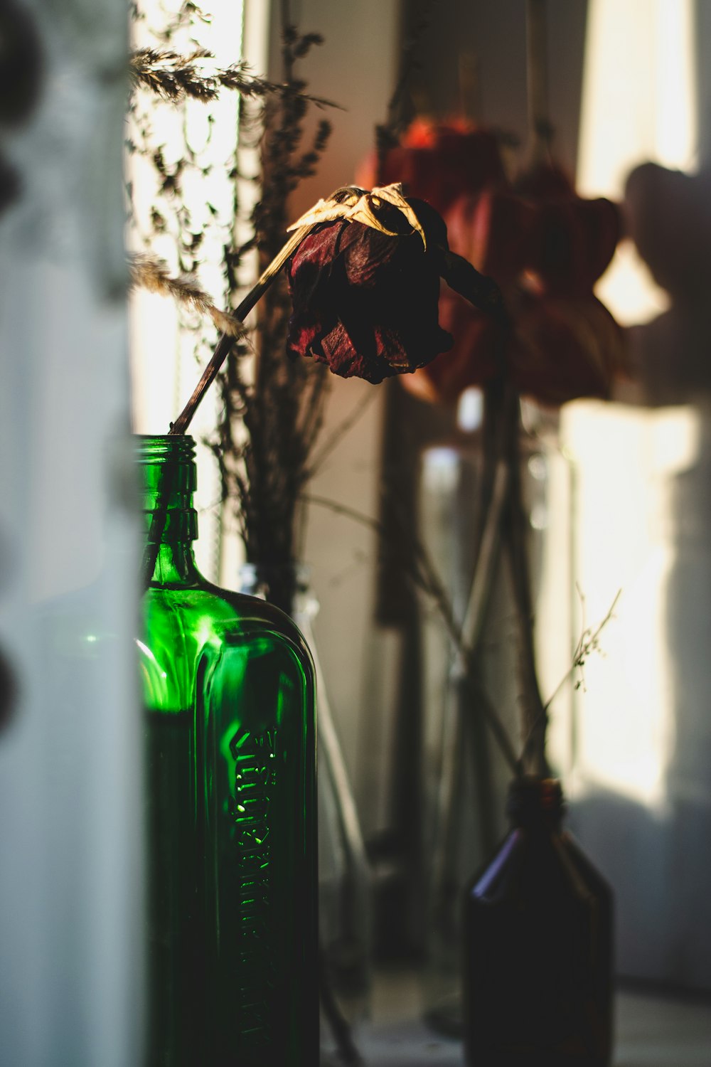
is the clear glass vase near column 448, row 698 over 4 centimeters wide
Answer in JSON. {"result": true}
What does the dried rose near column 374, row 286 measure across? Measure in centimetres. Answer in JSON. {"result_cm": 5.0}
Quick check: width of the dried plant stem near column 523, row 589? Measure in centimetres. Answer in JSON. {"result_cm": 0.6}
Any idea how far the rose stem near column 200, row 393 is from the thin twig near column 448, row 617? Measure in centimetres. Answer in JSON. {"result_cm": 19.8}
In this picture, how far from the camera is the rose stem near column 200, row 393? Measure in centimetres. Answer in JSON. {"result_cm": 46.4}
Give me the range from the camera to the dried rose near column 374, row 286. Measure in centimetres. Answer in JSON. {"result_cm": 43.1}
